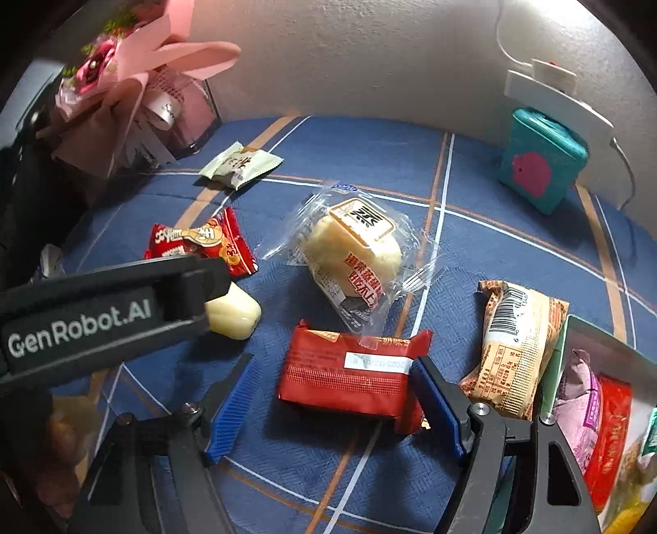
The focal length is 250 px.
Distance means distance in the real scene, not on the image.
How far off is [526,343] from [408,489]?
100 millimetres

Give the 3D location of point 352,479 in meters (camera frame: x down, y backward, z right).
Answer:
(0.106, -0.111, 0.012)

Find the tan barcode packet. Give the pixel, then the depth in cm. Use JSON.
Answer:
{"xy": [518, 345], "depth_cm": 9.6}

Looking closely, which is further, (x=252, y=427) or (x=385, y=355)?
(x=252, y=427)

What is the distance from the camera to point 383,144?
24.6 centimetres

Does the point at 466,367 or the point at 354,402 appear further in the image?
the point at 466,367

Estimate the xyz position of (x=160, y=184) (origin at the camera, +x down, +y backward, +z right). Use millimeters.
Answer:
(-153, -286, -252)

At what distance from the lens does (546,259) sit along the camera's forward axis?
15.7 centimetres

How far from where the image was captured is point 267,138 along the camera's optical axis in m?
0.289

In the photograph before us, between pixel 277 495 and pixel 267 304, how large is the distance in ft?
0.416

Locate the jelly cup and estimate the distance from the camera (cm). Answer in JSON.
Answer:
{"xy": [234, 314], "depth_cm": 14.3}

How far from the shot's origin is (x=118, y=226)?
25.9 cm

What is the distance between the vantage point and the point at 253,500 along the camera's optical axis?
10.8 centimetres

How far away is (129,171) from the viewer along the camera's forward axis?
35.1 cm

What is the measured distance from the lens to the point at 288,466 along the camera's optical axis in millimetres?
118

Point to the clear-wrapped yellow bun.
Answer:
[353, 251]

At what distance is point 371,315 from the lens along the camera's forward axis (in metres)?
0.127

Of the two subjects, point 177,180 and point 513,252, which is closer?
point 513,252

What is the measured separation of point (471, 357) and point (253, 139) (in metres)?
0.354

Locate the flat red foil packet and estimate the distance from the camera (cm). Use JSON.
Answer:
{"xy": [349, 372], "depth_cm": 11.1}

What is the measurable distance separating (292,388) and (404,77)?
0.337 meters
